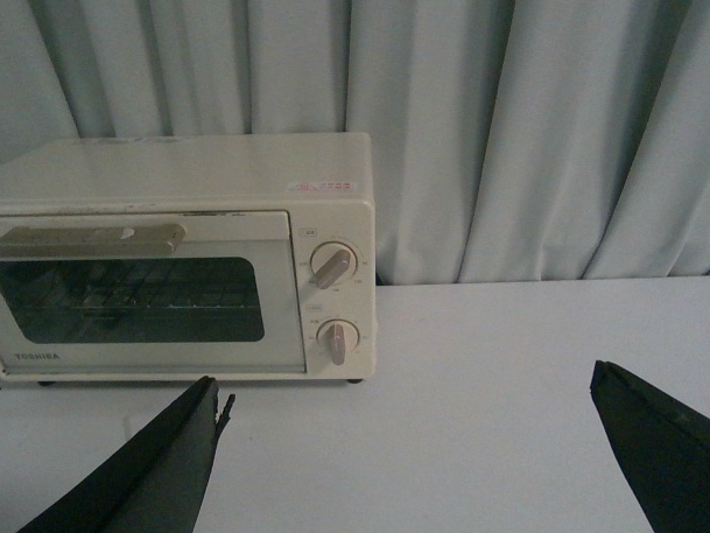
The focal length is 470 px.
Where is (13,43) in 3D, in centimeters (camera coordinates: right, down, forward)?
(-34.0, -22.2, 45.9)

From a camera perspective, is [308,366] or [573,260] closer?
[308,366]

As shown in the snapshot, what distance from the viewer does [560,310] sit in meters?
0.564

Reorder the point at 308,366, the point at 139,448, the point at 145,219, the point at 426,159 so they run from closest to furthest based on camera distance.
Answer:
the point at 139,448 < the point at 145,219 < the point at 308,366 < the point at 426,159

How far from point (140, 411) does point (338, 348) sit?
0.199 m

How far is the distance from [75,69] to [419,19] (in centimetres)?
35.9

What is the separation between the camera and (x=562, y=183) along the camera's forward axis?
1.728 ft

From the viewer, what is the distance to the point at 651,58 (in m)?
0.477

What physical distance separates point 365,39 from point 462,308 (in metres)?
0.319

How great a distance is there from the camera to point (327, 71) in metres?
0.480

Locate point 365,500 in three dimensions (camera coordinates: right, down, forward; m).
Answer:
(0.008, 0.179, 0.349)

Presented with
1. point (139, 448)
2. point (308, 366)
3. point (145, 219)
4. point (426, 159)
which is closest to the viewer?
point (139, 448)

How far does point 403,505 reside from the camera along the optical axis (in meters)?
0.346

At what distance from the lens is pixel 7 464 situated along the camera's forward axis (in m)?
0.372

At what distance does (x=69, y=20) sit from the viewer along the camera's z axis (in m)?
0.460

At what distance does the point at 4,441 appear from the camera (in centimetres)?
39.1

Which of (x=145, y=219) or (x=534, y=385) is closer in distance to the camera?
(x=145, y=219)

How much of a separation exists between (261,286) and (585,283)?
448 millimetres

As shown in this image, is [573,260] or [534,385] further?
[573,260]

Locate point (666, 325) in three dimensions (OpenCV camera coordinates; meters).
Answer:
(0.361, 0.069, 0.537)

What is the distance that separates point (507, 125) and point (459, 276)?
204 mm

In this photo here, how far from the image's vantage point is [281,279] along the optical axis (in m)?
0.376

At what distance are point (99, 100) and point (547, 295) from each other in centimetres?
57.3
